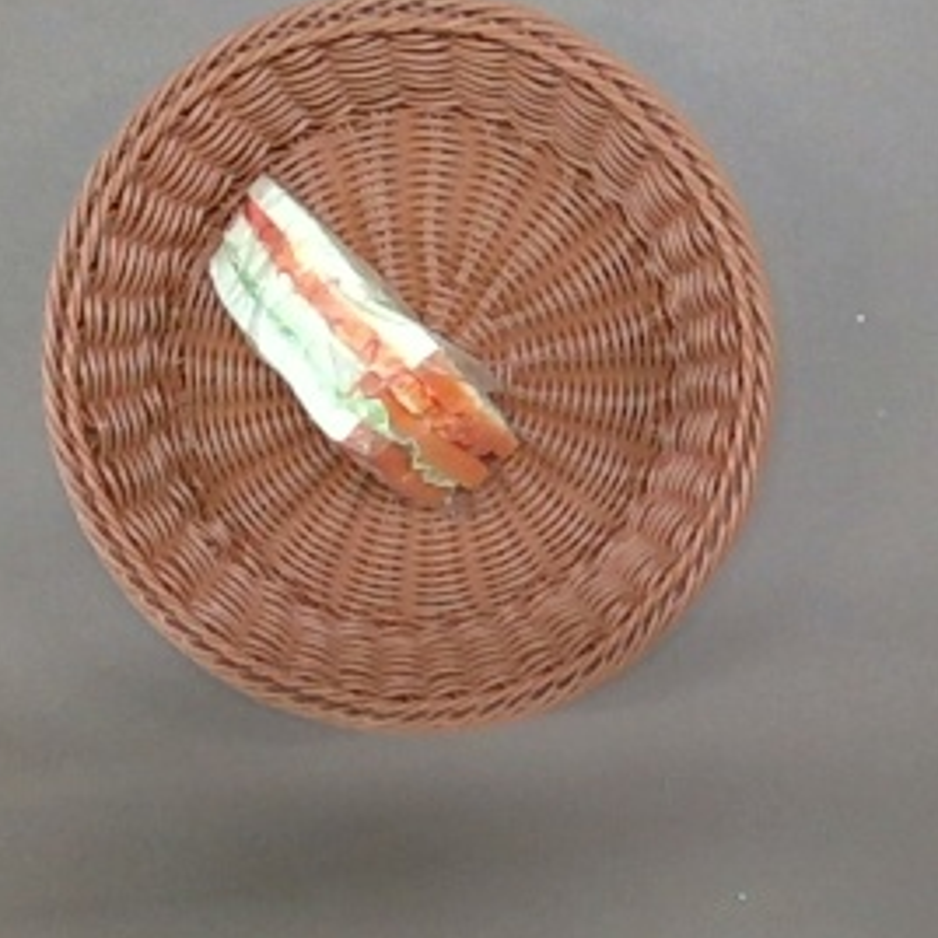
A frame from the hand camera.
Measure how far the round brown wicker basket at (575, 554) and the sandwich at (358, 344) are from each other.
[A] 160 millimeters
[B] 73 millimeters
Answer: A
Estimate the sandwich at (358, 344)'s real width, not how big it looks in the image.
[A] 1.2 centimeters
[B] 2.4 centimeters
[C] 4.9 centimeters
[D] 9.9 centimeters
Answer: C
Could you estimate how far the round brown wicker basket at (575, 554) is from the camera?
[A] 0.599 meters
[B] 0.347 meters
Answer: A
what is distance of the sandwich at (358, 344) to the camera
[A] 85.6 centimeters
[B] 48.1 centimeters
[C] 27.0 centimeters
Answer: B
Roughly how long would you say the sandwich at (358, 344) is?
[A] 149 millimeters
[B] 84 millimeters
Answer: A
